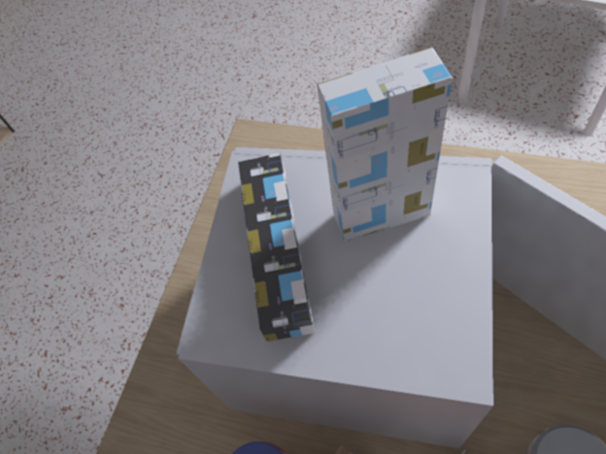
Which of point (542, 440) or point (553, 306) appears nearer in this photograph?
point (542, 440)

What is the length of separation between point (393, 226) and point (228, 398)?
0.932 feet

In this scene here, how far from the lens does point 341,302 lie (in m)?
0.527

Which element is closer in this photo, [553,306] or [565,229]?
[565,229]

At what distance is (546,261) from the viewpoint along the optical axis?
63.9cm

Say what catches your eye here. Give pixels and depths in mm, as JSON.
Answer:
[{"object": "box", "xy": [385, 141], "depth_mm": 440}]

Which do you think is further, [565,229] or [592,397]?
[592,397]

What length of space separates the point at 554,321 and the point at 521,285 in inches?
2.40

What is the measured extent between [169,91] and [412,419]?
173.3cm

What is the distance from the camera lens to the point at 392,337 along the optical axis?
50.4 cm

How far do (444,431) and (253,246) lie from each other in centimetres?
28.5

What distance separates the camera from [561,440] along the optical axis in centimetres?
61.8

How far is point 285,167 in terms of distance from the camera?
618 mm

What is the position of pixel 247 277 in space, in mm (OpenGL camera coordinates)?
(-57, -52, -552)

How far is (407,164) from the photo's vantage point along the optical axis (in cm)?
47.6

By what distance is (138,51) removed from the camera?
2.161m

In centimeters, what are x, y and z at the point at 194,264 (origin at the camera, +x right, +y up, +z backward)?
(-16.6, -5.7, -82.4)

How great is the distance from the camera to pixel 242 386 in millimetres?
573
